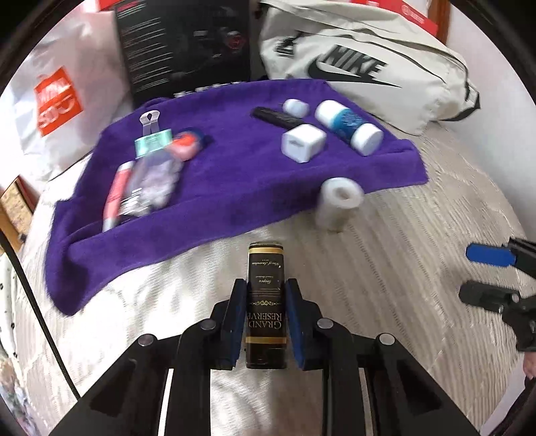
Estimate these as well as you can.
**Question:** As seen in the photo, which lies farther from the camera: the striped bed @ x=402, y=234 or the white paper roll? Reply in plain English.
**Answer:** Between the striped bed and the white paper roll, the greater distance from the camera belongs to the striped bed.

**Question:** dist the white paper roll @ x=338, y=201 to the striped bed? Reply in plain English.
**Answer:** The vector from the white paper roll to the striped bed has a length of 7.8 centimeters.

**Question:** Can u tell how long the white paper roll is
Reply in plain English.
**Answer:** Judging from the image, the white paper roll is about 4.1 centimeters long.

